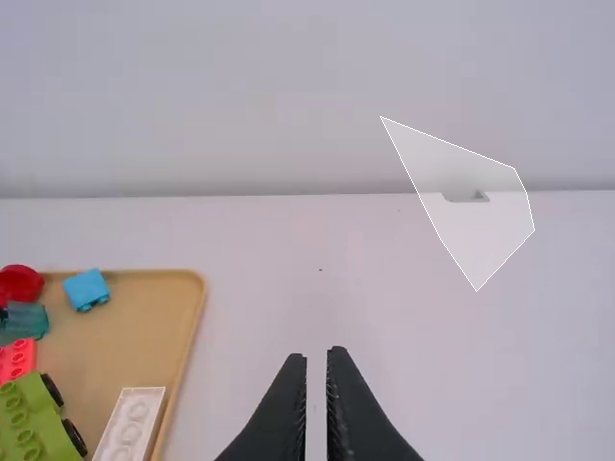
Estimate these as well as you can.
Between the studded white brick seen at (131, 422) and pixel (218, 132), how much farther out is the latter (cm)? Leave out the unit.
27.9
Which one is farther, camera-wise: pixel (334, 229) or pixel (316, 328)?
pixel (334, 229)
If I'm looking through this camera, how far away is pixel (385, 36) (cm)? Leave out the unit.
47.5
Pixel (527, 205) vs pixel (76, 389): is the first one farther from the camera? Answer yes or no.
Yes
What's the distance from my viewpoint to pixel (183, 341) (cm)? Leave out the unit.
32.8
